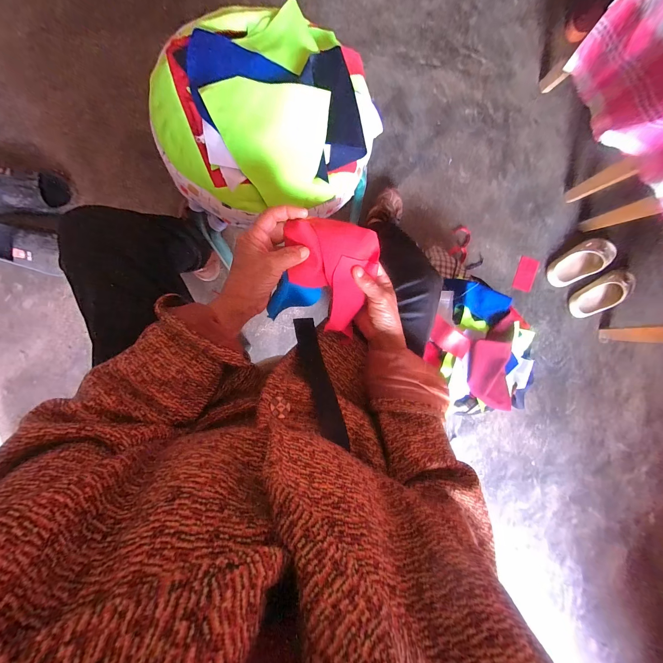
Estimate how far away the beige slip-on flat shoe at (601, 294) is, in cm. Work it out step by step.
Edge pixels: (570, 313), (633, 275)
True size parallel to the image plane ≈ 22.8 cm
Size in pixels = sqrt((633 - 570)^2 + (313 - 275)^2) = 74 px
Focal length ≈ 280 px
Depth = focal length * true size / size in pixels = 280 * 22.8 / 74 = 86.3 cm
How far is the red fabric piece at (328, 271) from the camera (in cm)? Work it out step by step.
Edge pixels: (330, 218), (330, 331)
True size parallel to the image plane ≈ 14.8 cm
Size in pixels = 331 - 218 = 113 px
Depth = focal length * true size / size in pixels = 280 * 14.8 / 113 = 36.7 cm
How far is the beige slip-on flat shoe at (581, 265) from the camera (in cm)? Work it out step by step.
Edge pixels: (546, 278), (615, 247)
True size parallel to the image plane ≈ 23.3 cm
Size in pixels = sqrt((615 - 546)^2 + (278 - 247)^2) = 76 px
Depth = focal length * true size / size in pixels = 280 * 23.3 / 76 = 85.8 cm
